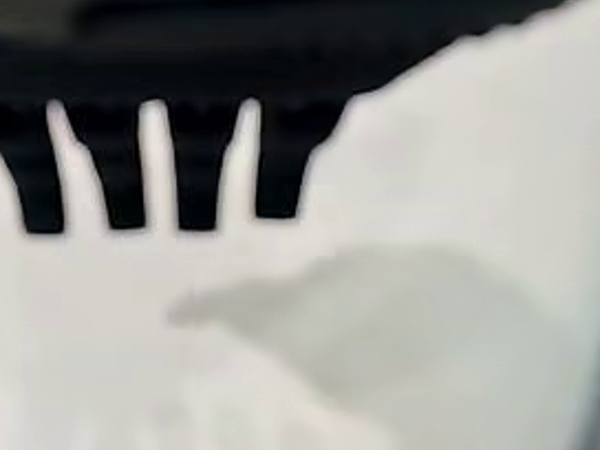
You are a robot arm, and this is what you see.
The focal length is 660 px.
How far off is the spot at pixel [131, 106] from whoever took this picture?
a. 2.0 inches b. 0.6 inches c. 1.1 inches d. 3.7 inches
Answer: d. 3.7 inches
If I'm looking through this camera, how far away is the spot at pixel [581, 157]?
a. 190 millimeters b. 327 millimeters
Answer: b. 327 millimeters
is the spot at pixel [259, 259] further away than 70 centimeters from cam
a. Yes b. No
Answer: b. No
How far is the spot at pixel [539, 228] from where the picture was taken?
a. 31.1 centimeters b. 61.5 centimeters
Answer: a. 31.1 centimeters
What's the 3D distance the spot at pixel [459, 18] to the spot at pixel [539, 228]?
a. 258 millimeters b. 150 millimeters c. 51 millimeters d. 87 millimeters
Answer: a. 258 millimeters
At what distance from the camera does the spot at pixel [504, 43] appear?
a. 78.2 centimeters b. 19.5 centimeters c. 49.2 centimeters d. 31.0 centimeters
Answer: d. 31.0 centimeters
